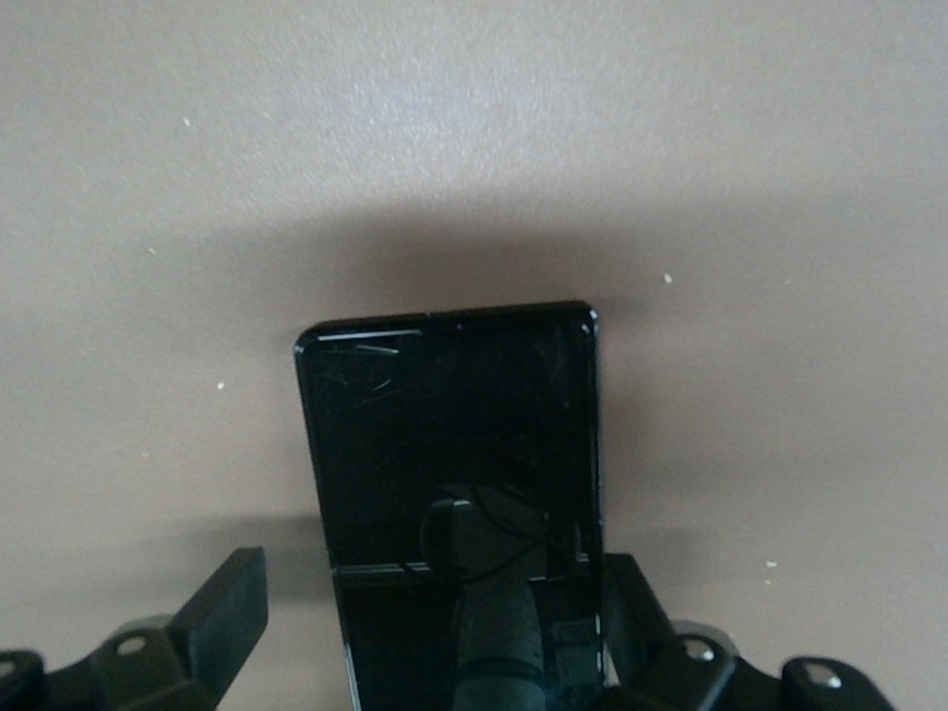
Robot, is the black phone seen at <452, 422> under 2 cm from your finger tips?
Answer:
No.
